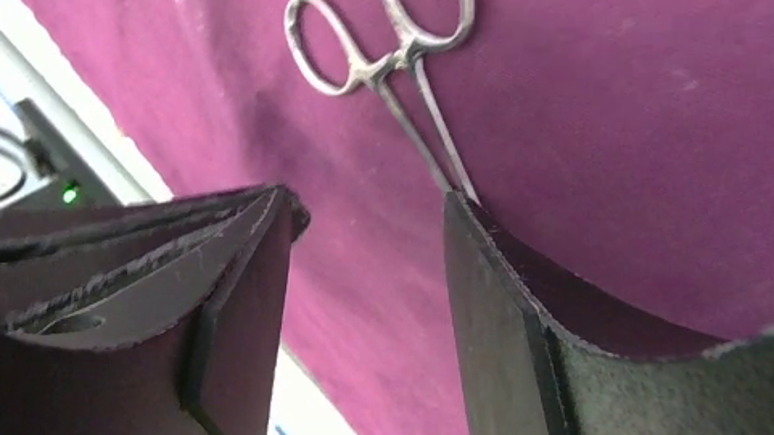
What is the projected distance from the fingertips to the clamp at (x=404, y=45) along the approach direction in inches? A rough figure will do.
1
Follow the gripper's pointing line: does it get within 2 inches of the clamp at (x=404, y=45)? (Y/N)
Y
